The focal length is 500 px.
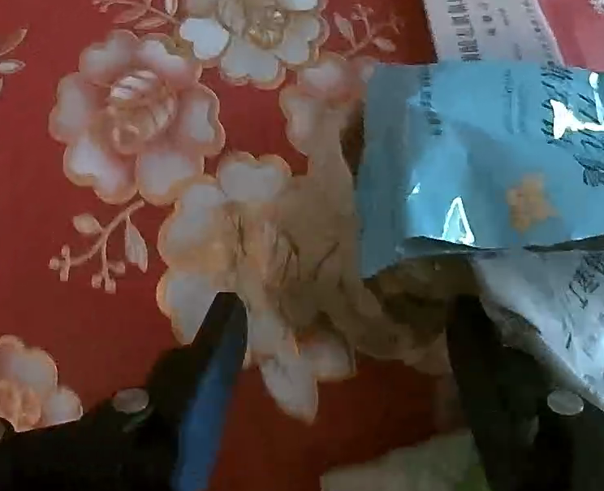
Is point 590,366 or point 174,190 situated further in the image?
point 174,190

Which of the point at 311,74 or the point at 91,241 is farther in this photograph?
the point at 311,74

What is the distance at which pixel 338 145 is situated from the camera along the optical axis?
16.1cm

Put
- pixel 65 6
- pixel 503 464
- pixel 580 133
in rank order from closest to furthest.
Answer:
1. pixel 503 464
2. pixel 580 133
3. pixel 65 6

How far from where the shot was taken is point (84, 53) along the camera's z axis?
152mm

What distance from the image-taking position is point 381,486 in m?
0.12

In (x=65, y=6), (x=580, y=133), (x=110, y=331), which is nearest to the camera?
(x=580, y=133)

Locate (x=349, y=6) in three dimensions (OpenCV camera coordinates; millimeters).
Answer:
(18, -93, 180)

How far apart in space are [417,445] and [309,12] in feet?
0.51

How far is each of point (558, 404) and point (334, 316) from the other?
7.9 cm

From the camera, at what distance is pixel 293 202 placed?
0.15 metres

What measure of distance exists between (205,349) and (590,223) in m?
0.08

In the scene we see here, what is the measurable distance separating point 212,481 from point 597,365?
3.96 inches

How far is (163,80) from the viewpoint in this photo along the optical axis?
6.11 inches

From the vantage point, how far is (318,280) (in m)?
0.15

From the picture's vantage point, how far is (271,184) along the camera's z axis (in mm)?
153

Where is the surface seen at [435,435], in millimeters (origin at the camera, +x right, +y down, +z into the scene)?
(39, 58, 141)

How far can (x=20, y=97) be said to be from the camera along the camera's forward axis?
0.14 meters

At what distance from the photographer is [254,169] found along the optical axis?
0.15 meters

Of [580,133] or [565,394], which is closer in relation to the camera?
[565,394]

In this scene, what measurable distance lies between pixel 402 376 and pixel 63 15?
0.554 ft

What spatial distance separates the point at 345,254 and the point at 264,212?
27 millimetres

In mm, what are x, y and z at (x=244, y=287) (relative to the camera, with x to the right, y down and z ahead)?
(-16, 12, 143)
